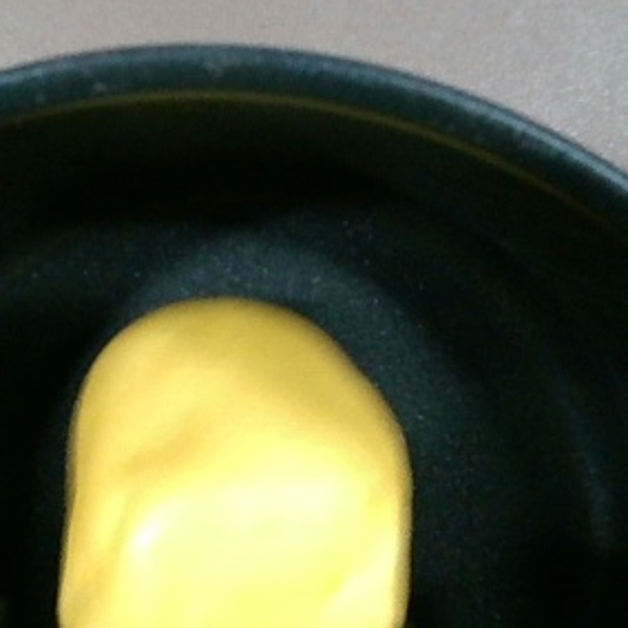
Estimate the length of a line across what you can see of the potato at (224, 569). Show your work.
Actual span ≈ 5.3 cm
Edges: (60, 569), (410, 569)
Apparent span = 410 - 60 = 350 px
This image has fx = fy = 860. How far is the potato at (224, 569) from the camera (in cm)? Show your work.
Distance from the camera = focal length * actual span / apparent span = 860 * 5.3 / 350 = 13.0 cm
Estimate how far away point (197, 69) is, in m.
0.09
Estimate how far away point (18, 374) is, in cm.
17.0
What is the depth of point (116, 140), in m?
0.12
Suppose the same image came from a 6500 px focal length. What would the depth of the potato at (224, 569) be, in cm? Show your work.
Distance from the camera = focal length * actual span / apparent span = 6500 * 5.3 / 350 = 98.4 cm
